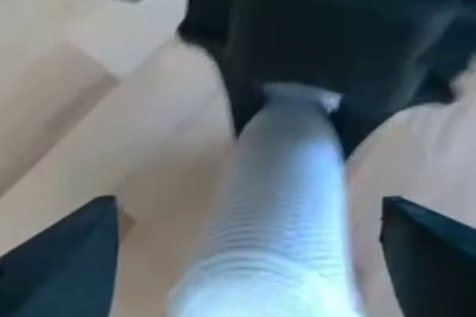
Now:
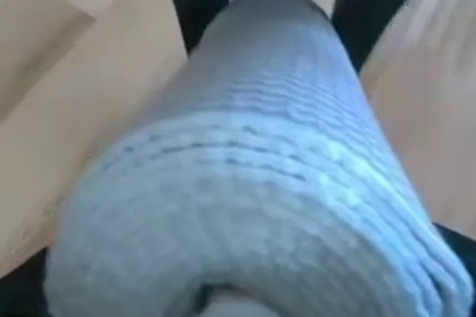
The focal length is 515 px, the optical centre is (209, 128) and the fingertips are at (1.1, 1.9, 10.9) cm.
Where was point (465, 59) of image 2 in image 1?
[445, 141]
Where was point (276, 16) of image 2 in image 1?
[297, 136]
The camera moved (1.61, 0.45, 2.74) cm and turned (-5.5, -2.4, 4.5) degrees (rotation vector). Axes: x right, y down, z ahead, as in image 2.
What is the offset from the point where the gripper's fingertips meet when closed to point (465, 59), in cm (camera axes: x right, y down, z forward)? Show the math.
Match in image 1: (445, 141)
Lens distortion: small, but the point shifts too little to triangulate reliably
Estimated depth ≈ 27.3 cm
Right of the camera = (x - centre x) · depth / focal length = (465 - 209) · 27.3 / 515 = 13.6 cm
Down from the camera = (y - centre y) · depth / focal length = (59 - 128) · 27.3 / 515 = -3.7 cm
Offset = (right, down, depth) - fingertips = (13.6, -3.7, 27.3) - (1.1, 1.9, 10.9) = (12.5, -5.6, 16.4) cm
Between the fingers? no
